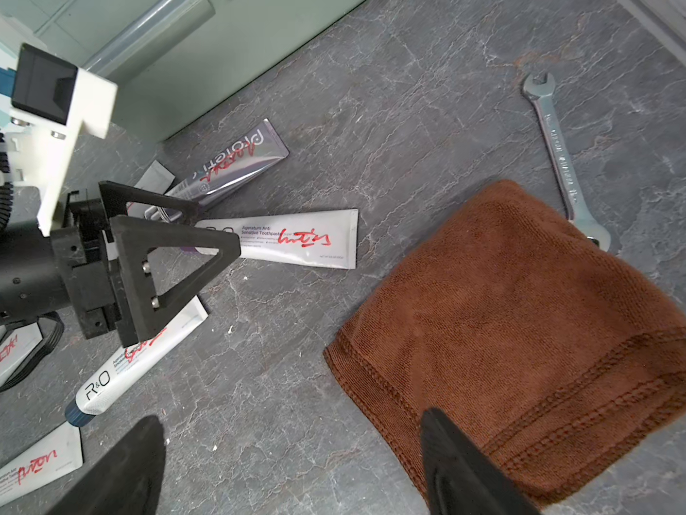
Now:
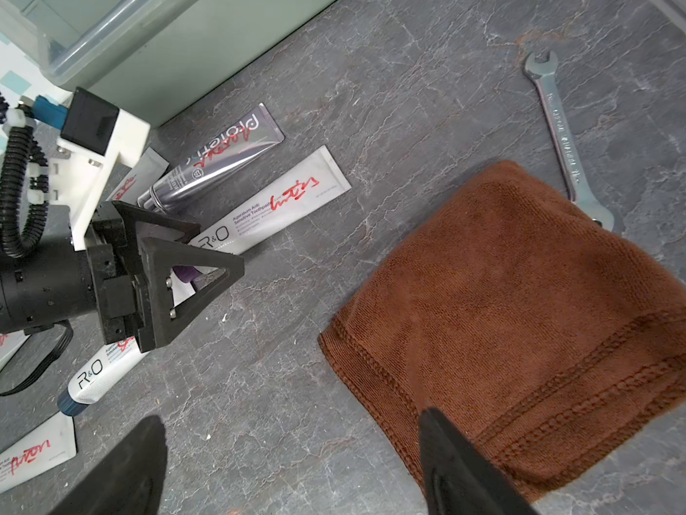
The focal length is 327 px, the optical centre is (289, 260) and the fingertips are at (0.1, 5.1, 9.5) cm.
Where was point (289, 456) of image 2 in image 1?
[295, 467]
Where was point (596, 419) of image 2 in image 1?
[595, 434]
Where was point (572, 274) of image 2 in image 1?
[570, 291]
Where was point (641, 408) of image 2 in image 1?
[638, 423]
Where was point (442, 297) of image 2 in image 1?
[445, 313]
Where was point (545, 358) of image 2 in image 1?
[545, 373]
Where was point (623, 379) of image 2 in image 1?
[620, 395]
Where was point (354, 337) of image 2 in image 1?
[359, 352]
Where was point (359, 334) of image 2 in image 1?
[364, 349]
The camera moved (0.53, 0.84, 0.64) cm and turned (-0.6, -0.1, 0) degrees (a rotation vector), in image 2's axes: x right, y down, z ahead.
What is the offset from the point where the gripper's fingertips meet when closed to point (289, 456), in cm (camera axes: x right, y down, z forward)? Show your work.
In image 1: (295, 467)
Lens distortion: small
With the camera's turn undone = (295, 467) rotated by (0.6, 0.1, 0) degrees = (296, 462)
Shift in x = 296 - 289 = 7 px, too small to triangulate
Depth: about 25.4 cm
Right of the camera: about 0.1 cm
Down from the camera: about 14.2 cm
From the fingertips = (right, down, depth) - fingertips = (0.1, 14.2, 25.4) - (0.1, 5.1, 9.5) = (0.0, 9.1, 15.9) cm
Between the fingers? no
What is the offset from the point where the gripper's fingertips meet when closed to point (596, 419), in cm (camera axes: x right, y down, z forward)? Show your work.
In image 1: (595, 434)
Lens distortion: small, but non-square pixels can throw off triangulation
Depth: about 17.5 cm
Right of the camera: about 16.5 cm
Down from the camera: about 8.0 cm
From the fingertips = (right, down, depth) - fingertips = (16.5, 8.0, 17.5) - (0.1, 5.1, 9.5) = (16.4, 2.9, 8.0) cm
Between the fingers? no
